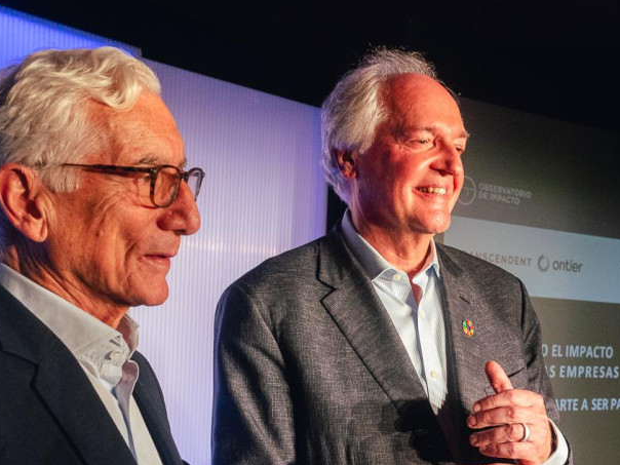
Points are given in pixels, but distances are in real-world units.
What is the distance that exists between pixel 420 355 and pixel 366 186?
14.6 inches

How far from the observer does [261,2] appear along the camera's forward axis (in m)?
4.25

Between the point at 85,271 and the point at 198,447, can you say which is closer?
the point at 85,271

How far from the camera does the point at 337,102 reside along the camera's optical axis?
2.00 m

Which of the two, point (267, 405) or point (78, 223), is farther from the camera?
point (267, 405)

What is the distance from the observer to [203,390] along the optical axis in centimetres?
388

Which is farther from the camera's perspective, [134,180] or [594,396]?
[594,396]

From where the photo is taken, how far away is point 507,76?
4.78m

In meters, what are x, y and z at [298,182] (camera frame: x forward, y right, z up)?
(4.33, -0.05, 0.24)

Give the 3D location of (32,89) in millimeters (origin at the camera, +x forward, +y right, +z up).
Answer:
(1199, -359, 184)

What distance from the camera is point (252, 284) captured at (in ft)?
5.68

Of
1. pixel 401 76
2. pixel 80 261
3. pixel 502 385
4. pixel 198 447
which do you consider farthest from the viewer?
pixel 198 447

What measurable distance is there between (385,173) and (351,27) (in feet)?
9.43

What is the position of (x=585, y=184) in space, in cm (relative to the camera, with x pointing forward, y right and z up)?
(482, 146, 26)

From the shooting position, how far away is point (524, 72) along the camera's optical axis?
5198mm

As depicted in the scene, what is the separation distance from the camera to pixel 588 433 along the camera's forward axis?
4.69 metres

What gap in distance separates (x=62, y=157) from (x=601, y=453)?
165 inches

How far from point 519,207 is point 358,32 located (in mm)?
1207

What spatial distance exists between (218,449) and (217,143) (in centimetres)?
248

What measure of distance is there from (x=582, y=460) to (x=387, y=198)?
131 inches

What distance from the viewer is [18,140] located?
119 cm

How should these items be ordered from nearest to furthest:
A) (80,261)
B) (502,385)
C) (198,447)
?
(80,261) < (502,385) < (198,447)

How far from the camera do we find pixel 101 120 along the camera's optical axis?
1.23 m
